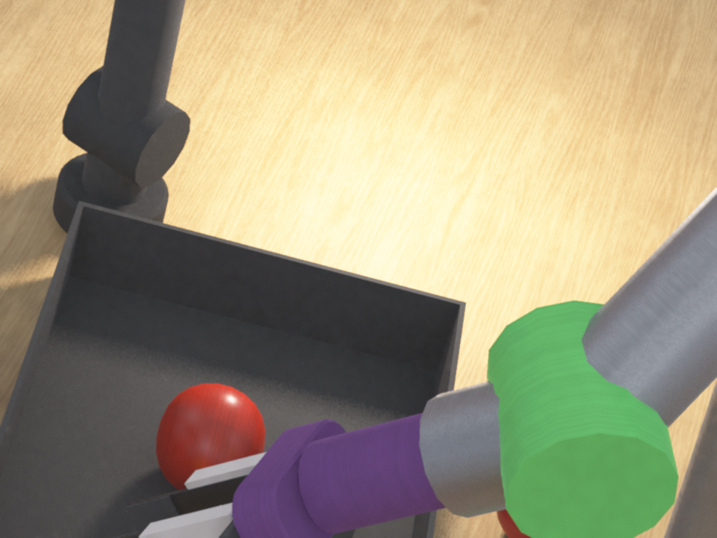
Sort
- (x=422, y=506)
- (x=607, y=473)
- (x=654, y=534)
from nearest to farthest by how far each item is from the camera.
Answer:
(x=607, y=473), (x=422, y=506), (x=654, y=534)

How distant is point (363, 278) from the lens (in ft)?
5.828

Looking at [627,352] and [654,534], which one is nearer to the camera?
[627,352]

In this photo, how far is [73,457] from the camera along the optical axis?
65.95 inches

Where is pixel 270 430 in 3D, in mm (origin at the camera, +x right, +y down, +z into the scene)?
(-64, 118, 1739)

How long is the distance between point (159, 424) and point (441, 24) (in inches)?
23.98

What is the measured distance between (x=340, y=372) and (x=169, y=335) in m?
0.133

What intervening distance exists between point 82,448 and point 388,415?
0.240 m

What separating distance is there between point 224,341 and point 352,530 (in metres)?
0.206

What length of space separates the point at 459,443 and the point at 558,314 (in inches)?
3.00

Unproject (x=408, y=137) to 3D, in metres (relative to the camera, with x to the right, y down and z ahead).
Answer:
(0.043, -0.113, 2.039)

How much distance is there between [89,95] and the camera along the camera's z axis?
1.790 m

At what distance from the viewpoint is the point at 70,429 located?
169.5 centimetres

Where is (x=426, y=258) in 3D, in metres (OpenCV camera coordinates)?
(0.056, -0.009, 1.927)

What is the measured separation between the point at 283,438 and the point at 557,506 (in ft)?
0.591

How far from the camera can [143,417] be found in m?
1.720

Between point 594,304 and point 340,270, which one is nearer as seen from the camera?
point 594,304

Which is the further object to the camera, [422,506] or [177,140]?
[177,140]

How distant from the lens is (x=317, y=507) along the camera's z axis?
3.810 feet

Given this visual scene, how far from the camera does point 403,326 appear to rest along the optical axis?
1801 millimetres

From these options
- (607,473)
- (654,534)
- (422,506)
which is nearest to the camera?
(607,473)

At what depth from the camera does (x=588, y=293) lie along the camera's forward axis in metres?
1.941

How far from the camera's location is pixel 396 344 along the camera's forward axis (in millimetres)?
1814
